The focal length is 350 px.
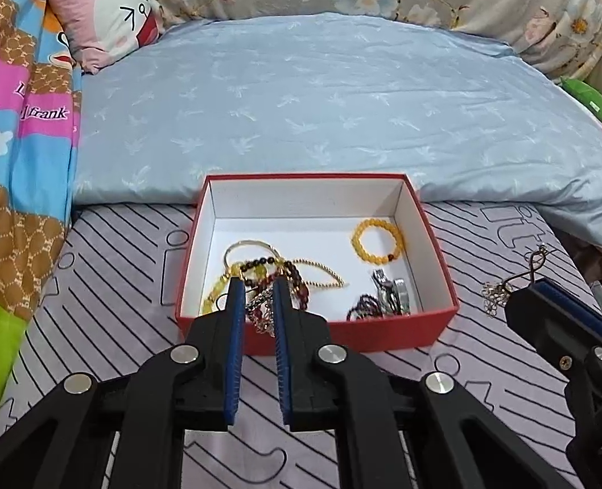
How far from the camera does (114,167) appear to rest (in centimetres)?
41.0

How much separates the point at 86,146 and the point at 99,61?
398mm

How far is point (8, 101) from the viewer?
362 mm

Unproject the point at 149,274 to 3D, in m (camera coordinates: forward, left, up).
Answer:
(0.348, 0.160, -0.035)

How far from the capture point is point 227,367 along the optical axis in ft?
0.264

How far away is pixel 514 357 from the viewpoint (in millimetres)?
296

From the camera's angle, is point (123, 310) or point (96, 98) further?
point (96, 98)

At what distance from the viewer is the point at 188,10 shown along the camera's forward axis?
34.40 inches

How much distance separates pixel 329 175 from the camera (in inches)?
14.96

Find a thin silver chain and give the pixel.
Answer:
[260, 309]

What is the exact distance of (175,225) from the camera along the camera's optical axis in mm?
398

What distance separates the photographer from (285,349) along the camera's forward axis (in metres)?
0.086

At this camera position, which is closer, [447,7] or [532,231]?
[532,231]

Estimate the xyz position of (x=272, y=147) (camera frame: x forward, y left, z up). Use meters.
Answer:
(0.462, 0.037, 0.132)

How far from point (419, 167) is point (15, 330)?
543mm

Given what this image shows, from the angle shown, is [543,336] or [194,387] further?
[543,336]

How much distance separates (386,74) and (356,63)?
8.0cm

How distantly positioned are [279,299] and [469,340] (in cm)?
27.9
